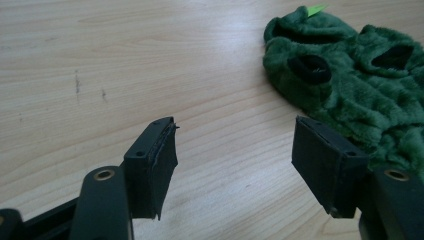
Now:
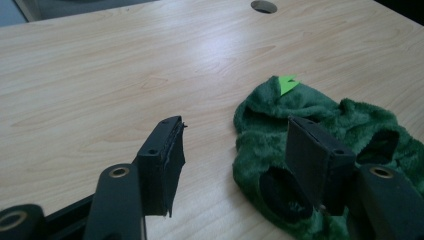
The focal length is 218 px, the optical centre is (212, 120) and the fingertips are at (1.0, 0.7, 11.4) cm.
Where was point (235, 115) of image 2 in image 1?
[265, 29]
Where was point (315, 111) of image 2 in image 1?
[338, 31]
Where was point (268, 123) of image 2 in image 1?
[294, 40]
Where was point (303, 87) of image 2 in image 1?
[329, 14]
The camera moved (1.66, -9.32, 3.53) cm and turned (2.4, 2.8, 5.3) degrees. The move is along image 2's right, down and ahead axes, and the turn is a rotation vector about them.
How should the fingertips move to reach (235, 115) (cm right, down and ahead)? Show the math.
Same point in image 1: (265, 29)
Lens distortion: small
With the camera's turn undone = (265, 29) rotated by (-2.4, -2.8, -5.3) degrees = (245, 36)
Disparity in y = 36 − 115 = -79 px
Pixels from centre = 36 − 120 = -84 px
Depth = (focal length × move down − pixels from centre × move ahead) ÷ disparity = (218 × (-9.32) − (-84) × 3.53) ÷ (-79) = (-2031.76 − (-296.52)) ÷ (-79) = -1735.24 ÷ (-79) = 22.0 cm
Right of the camera = (x − centre x) × depth ÷ focal length = (235 − 212) × 22.0 ÷ 218 = 2.3 cm
Down from the camera = (y − centre y) × depth ÷ focal length = (115 − 120) × 22.0 ÷ 218 = -0.5 cm
Offset = (right, down, depth) − fingertips = (2.3, -0.5, 22.0) − (1.0, 0.7, 11.4) = (1.3, -1.2, 10.6) cm
Is that point where the fingertips would close? no
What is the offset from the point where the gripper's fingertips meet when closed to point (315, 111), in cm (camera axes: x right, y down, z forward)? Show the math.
Same point in image 1: (338, 31)
Lens distortion: small
With the camera's turn undone = (338, 31) rotated by (-2.4, -2.8, -5.3) degrees = (314, 33)
Disparity in y = 33 − 111 = -78 px
Pixels from centre = 33 − 120 = -87 px
Depth = (focal length × move down − pixels from centre × move ahead) ÷ disparity = (218 × (-9.32) − (-87) × 3.53) ÷ (-78) = (-2031.76 − (-307.11)) ÷ (-78) = -1724.65 ÷ (-78) = 22.1 cm
Right of the camera = (x − centre x) × depth ÷ focal length = (315 − 212) × 22.1 ÷ 218 = 10.4 cm
Down from the camera = (y − centre y) × depth ÷ focal length = (111 − 120) × 22.1 ÷ 218 = -0.9 cm
Offset = (right, down, depth) − fingertips = (10.4, -0.9, 22.1) − (1.0, 0.7, 11.4) = (9.4, -1.6, 10.7) cm
Is that point where the fingertips would close? no
